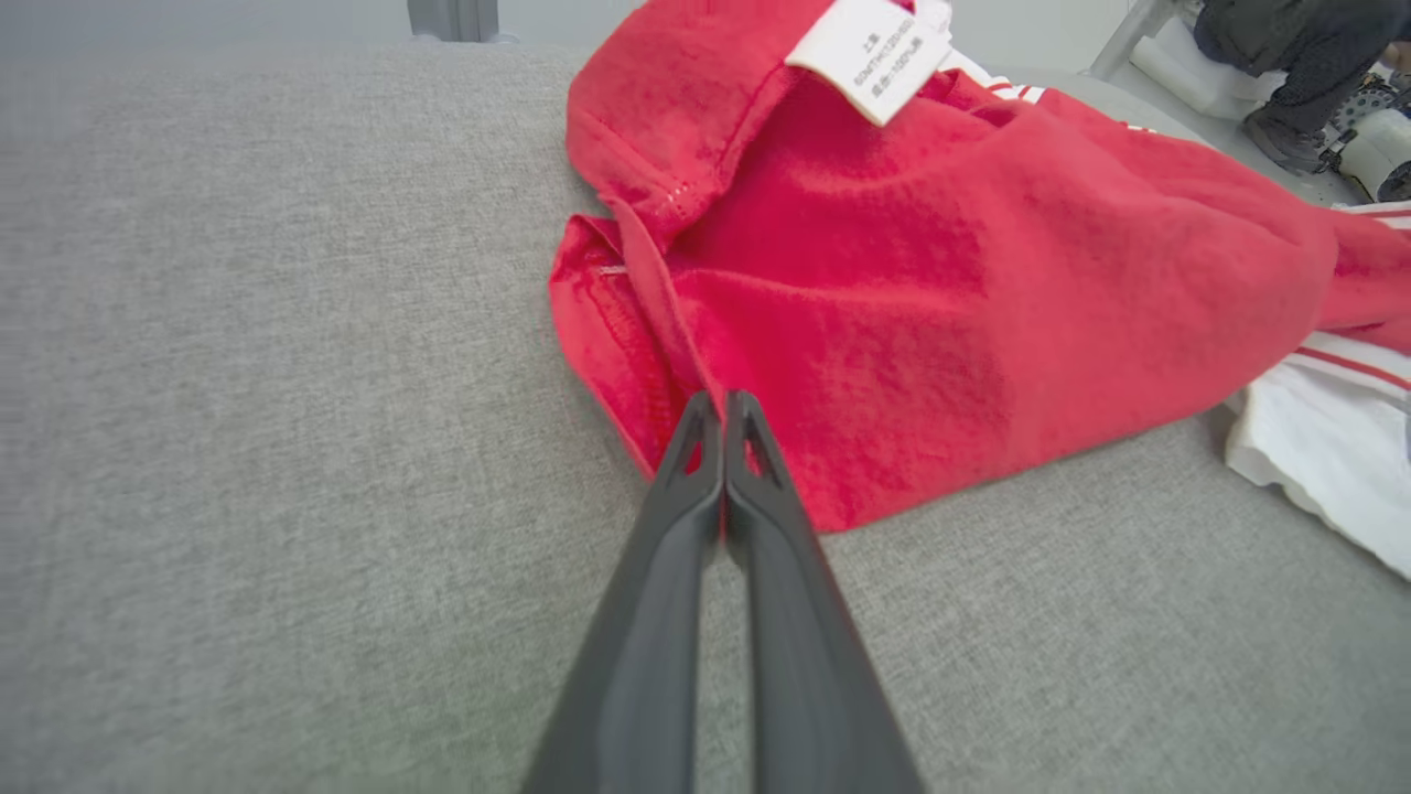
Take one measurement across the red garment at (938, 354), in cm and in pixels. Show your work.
Real size ~ 11.9 cm
Endpoints: (875, 518), (1035, 105)
Apparent size = sqrt((1035 - 875)**2 + (518 - 105)**2) = 443 px
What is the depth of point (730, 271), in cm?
15.0
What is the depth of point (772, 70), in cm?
13.4
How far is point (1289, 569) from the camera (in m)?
0.160
